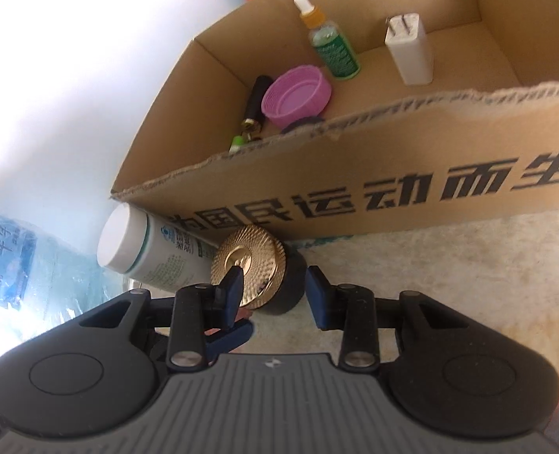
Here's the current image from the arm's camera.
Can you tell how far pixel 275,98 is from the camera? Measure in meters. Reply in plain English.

The camera sees pixel 275,98 at a depth of 0.291 meters.

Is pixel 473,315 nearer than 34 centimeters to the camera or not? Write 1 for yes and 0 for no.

1

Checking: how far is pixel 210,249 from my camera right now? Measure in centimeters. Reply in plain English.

Looking through the camera, pixel 210,249 is about 24.5 centimeters away.

